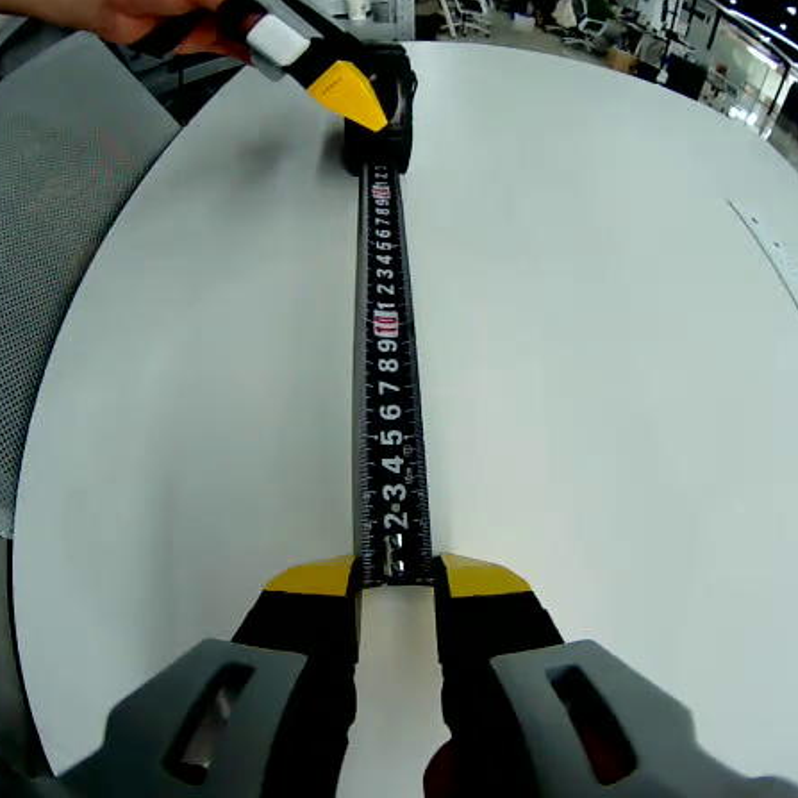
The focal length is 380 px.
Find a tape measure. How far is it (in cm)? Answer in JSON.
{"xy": [395, 543], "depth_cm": 11.2}
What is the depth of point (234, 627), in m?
0.117
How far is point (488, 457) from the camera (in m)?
0.145
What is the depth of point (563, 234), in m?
0.201
